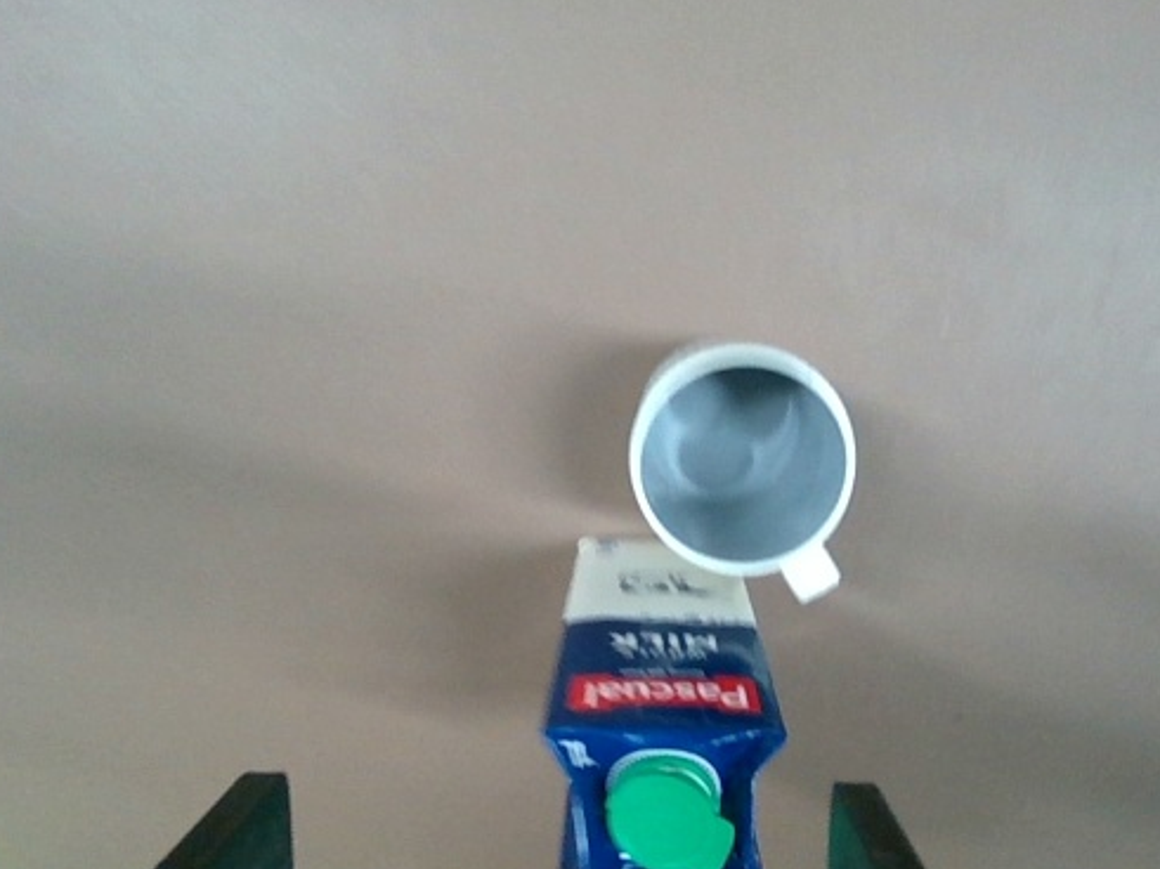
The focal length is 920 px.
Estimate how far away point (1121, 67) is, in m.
0.387
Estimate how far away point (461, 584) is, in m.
0.448
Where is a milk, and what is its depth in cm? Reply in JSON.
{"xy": [662, 799], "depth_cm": 25.5}
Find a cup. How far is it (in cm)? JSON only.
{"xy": [743, 456], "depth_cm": 42.8}
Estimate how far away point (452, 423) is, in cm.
43.0
